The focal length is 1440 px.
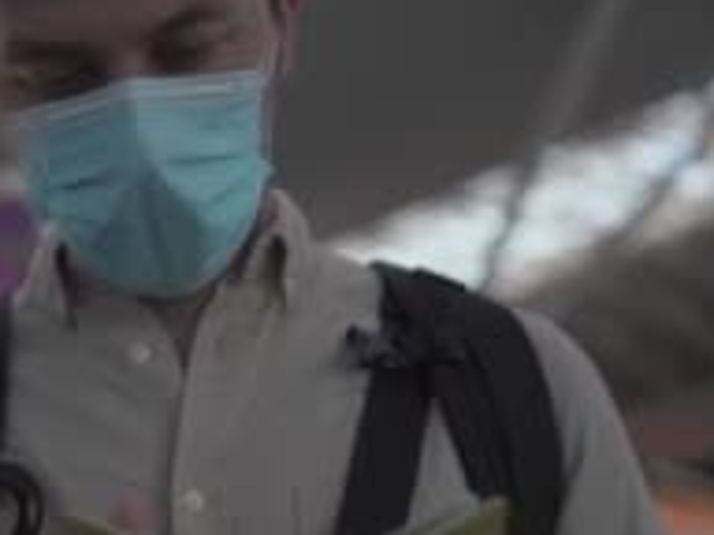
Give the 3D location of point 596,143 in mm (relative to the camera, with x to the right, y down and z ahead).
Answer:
(4382, -2288, 27852)

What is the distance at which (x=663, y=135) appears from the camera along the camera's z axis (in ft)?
91.7

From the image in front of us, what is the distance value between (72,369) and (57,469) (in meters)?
0.10

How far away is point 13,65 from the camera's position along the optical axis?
116 centimetres

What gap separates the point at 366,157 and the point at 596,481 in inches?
469

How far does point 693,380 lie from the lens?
134 ft

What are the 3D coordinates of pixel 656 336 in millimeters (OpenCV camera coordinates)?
(7996, 1908, 40454)

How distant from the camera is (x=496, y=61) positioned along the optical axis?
1211 centimetres

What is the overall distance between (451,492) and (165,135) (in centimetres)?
38

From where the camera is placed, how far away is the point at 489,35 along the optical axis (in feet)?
39.2

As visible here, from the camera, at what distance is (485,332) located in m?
1.29

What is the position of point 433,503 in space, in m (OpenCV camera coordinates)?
(0.06, 0.19, 1.19)

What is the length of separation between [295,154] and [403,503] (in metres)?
11.6

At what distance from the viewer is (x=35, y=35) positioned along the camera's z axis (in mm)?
1125

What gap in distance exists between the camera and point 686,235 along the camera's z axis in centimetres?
3466

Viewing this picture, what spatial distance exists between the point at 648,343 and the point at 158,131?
40578mm

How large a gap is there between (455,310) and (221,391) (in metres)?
0.23

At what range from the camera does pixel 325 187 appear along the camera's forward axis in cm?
1344
